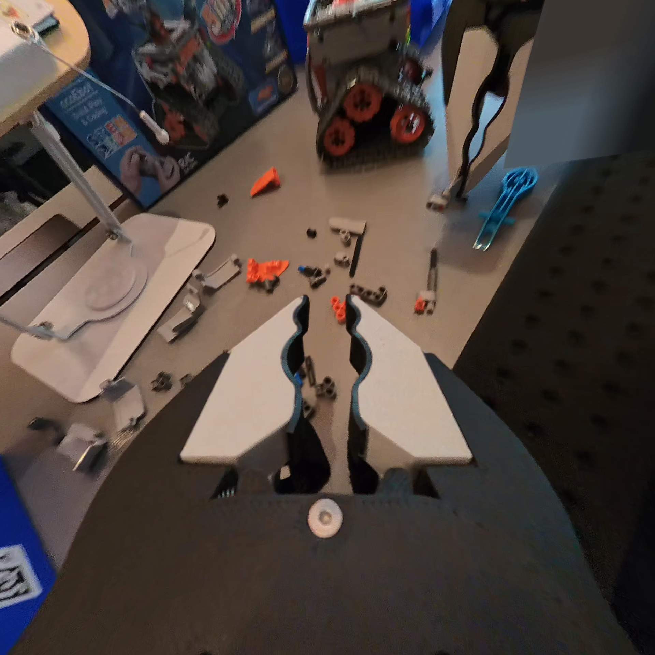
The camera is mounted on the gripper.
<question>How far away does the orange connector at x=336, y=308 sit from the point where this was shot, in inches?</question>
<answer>9.2in.</answer>
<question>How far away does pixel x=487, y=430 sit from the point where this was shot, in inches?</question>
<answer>2.7in.</answer>
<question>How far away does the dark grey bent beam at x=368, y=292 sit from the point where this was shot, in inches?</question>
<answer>9.1in.</answer>
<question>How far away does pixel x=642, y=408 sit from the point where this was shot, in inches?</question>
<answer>5.6in.</answer>
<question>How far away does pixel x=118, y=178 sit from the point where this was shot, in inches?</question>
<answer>13.5in.</answer>
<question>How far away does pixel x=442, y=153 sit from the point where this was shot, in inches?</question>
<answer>11.8in.</answer>
